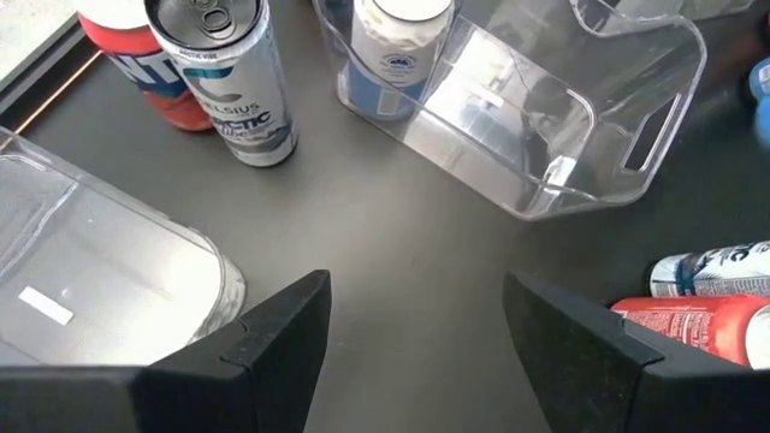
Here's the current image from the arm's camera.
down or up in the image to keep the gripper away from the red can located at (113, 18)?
down
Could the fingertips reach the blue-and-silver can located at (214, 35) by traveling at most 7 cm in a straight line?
no
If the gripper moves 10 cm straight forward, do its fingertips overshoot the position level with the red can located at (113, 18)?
no
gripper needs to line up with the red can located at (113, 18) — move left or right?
left
